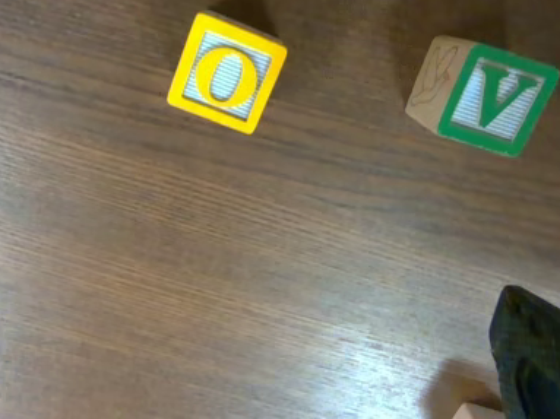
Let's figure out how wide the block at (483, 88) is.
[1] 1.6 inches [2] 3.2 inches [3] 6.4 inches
[1] 1.6 inches
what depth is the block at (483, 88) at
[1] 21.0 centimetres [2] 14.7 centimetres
[2] 14.7 centimetres
